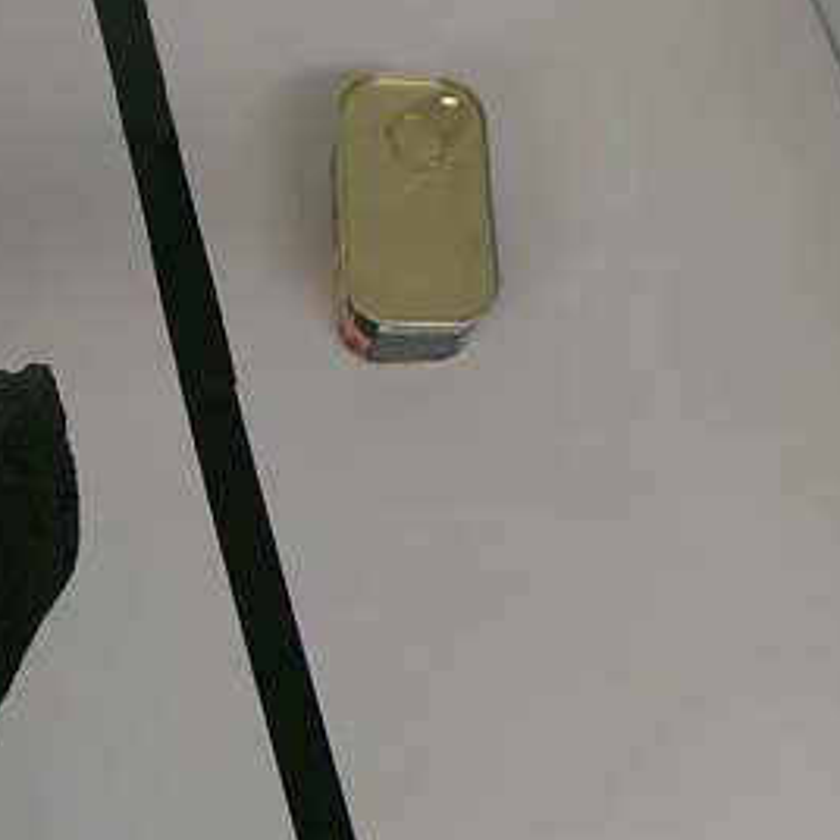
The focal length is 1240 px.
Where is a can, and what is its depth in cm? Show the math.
Position in the image: (409, 170)
Edges: (406, 81), (422, 359)
Size in the image = √((422 − 406)² + (359 − 81)²) = 278 px
Actual size ≈ 10.4 cm
Depth = focal length × actual size ÷ size in the image = 1240 × 10.4 ÷ 278 = 46.4 cm
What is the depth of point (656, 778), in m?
0.438
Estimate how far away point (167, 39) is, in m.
0.496
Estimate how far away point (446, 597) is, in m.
0.443
